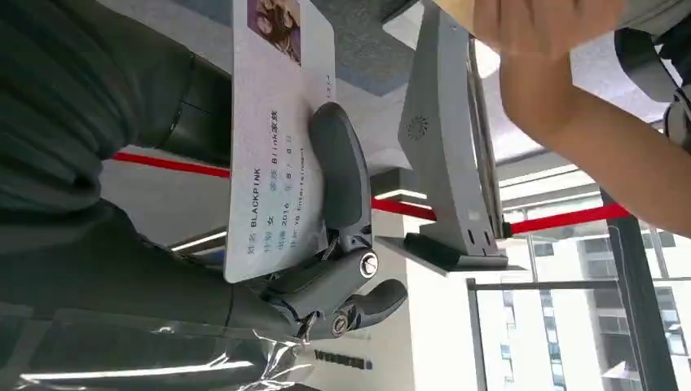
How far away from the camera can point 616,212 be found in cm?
118.4

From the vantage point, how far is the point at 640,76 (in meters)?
0.705

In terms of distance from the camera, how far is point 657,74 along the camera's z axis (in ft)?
2.286

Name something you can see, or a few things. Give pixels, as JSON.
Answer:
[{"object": "card", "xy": [272, 138]}]

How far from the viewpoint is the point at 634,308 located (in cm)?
251.2

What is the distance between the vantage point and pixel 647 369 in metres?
2.415

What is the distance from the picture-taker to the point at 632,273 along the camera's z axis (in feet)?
8.392

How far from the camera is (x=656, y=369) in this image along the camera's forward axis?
240.2cm

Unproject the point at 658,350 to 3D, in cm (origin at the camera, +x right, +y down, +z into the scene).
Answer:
(216.6, 105.8, 242.1)

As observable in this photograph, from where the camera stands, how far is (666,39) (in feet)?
2.259
